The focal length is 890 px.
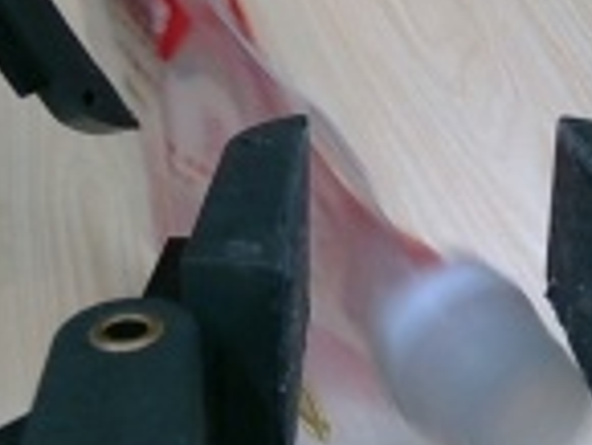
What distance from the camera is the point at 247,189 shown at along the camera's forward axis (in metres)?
0.086

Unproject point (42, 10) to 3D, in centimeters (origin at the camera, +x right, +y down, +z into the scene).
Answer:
(-5.3, -4.5, 18.7)

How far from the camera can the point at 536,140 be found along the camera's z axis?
0.366 meters

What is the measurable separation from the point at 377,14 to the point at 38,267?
0.191 metres

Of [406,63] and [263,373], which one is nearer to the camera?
[263,373]

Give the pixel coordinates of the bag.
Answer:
(177, 34)

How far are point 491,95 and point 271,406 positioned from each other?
323 millimetres

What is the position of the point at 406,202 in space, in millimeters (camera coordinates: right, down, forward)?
(44, -8, 347)

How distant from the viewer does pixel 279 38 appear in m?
0.399

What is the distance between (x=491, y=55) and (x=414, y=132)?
62 mm

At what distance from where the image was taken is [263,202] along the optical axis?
8.4cm

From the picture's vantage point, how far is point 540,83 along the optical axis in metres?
0.384

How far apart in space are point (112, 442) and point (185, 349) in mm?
11

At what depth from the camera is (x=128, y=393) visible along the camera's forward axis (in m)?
0.064

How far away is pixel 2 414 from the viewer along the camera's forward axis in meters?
0.299

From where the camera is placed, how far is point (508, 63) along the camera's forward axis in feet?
1.286
